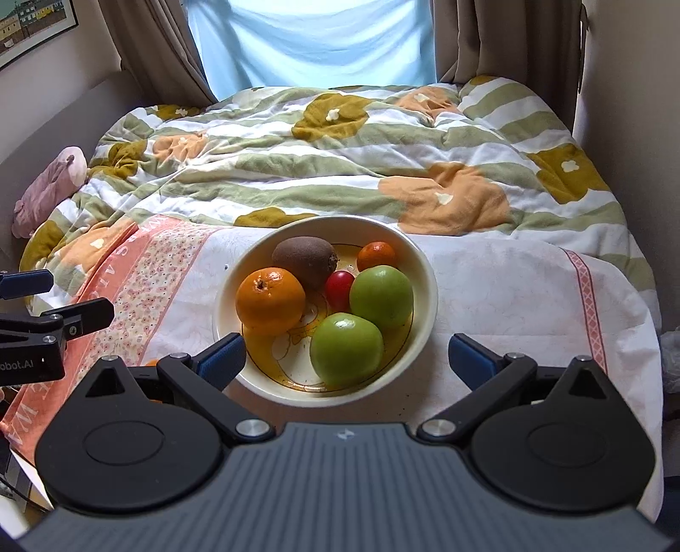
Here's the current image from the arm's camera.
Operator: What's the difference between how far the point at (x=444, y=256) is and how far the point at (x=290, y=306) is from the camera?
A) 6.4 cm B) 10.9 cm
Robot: A
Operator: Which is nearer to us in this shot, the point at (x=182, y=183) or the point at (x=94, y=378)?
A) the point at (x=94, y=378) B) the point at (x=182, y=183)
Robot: A
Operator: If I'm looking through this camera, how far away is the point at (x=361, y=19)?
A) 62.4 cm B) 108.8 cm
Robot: B
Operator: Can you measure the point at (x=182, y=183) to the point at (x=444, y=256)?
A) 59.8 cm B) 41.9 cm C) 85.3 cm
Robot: C
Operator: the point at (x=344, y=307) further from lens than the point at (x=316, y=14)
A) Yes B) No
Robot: B
